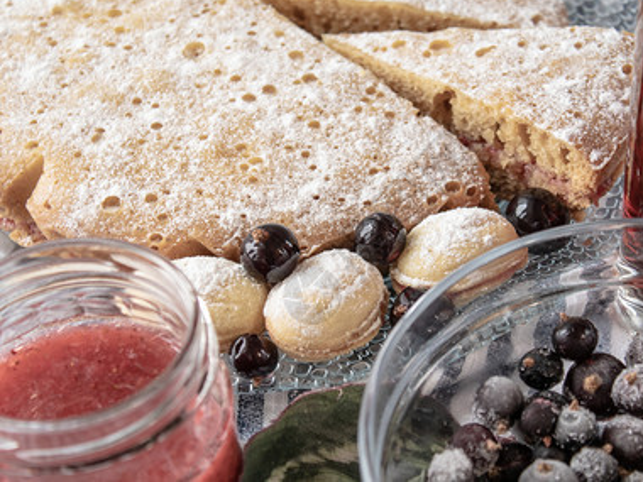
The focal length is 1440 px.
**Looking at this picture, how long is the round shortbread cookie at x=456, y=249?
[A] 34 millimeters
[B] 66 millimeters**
[A]

